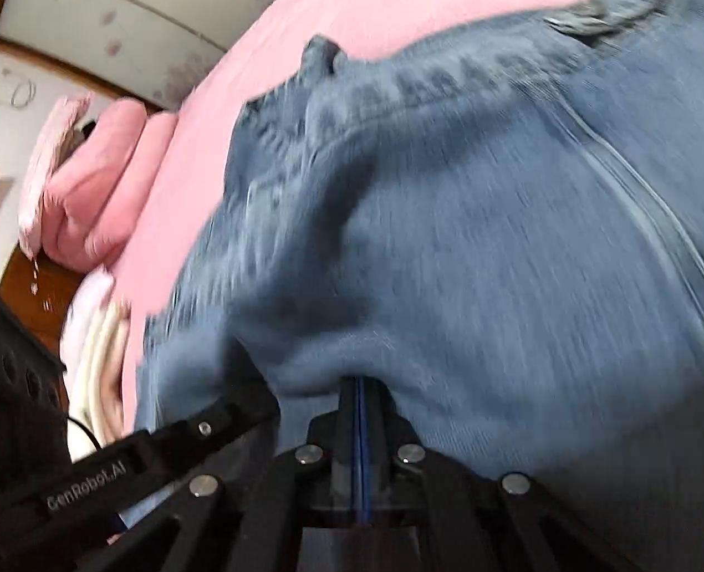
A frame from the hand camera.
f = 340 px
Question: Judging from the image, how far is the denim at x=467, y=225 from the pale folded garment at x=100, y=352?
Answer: 0.531 metres

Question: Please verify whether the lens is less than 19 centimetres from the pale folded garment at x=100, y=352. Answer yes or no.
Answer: no

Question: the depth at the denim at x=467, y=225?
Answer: 0.107 metres

